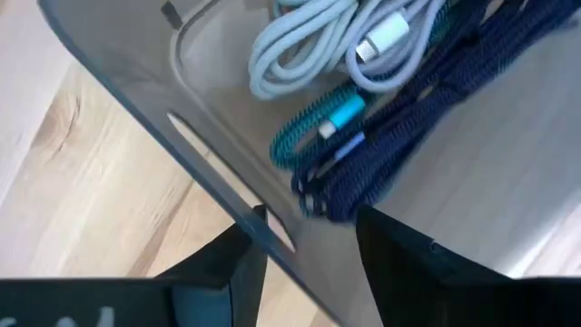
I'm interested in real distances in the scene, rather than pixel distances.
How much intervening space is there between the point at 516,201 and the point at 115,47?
300 mm

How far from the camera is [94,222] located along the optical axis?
7.51 inches

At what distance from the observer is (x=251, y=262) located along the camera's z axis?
75 millimetres

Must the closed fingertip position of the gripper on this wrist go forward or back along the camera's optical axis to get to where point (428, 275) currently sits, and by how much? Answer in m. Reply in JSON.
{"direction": "back", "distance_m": 0.047}

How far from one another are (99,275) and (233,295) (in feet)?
0.62

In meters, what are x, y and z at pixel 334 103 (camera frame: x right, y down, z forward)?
(0.026, -0.033, 0.160)

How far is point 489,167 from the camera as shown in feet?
0.71

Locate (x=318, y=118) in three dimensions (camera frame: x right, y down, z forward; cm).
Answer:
(1.7, -2.5, 16.0)

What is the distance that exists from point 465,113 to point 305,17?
0.14 m

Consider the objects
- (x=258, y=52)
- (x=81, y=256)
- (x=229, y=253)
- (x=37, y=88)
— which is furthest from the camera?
(x=81, y=256)

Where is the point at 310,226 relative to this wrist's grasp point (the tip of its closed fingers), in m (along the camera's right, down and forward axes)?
(0.005, 0.025, 0.100)

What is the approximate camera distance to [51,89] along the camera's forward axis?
17.2cm

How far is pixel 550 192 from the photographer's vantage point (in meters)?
0.23

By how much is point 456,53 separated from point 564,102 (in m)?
0.12

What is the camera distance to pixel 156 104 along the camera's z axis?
179 mm

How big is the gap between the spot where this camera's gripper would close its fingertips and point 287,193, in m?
0.09

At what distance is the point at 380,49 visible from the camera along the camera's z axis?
142mm

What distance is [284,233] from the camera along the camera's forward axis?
8.16 inches

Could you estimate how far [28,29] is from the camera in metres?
0.16

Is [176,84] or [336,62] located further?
[176,84]

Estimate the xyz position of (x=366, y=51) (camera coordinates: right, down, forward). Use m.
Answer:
(0.039, -0.056, 0.144)

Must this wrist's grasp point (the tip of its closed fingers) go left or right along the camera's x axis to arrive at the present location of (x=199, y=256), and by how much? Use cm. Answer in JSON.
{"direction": "left", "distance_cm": 3.0}

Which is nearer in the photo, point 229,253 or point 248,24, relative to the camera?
point 229,253

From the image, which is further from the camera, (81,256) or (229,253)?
(81,256)

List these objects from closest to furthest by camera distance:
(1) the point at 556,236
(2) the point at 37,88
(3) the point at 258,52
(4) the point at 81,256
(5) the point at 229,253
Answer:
(5) the point at 229,253, (3) the point at 258,52, (2) the point at 37,88, (4) the point at 81,256, (1) the point at 556,236

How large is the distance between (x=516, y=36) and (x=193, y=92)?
181 mm

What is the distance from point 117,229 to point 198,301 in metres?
0.18
